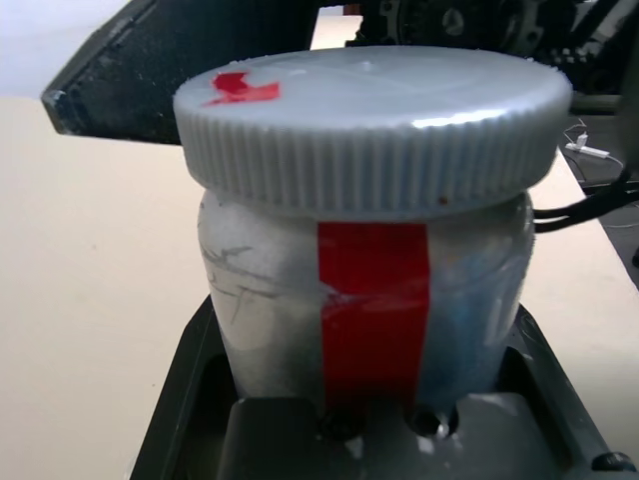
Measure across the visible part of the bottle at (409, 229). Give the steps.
Actual size ≈ 5.8 cm
Edge pixels: (198, 229), (532, 229)
Size in the image = 532 − 198 = 334 px
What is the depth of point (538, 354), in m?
0.077
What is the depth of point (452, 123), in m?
0.049
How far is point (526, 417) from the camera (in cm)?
6.0
